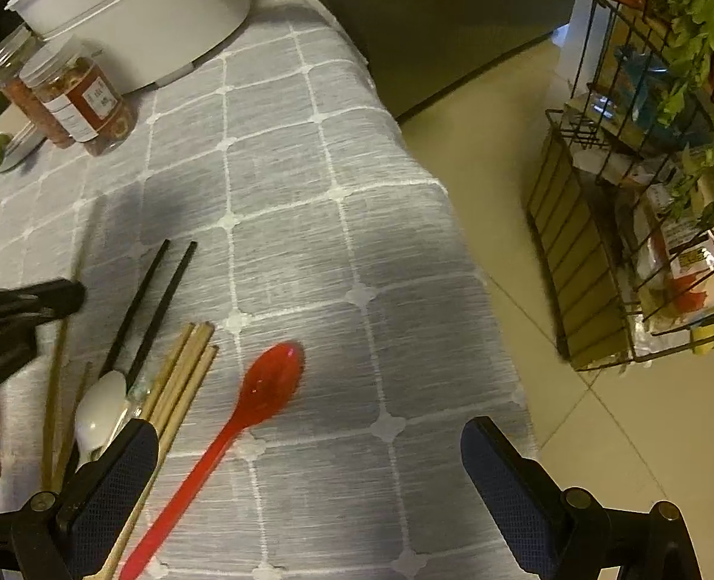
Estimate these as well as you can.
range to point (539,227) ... 49.9 cm.
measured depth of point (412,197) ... 22.1 cm.
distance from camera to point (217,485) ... 16.6 cm.
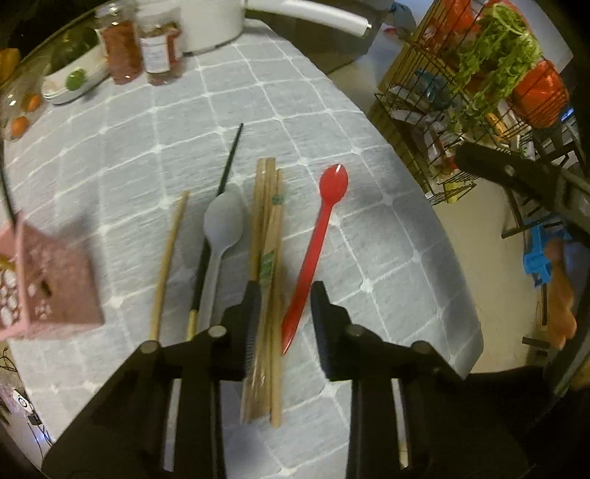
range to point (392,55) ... 113.6 cm.
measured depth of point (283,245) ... 19.6 cm.
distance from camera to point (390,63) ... 103.3 cm.
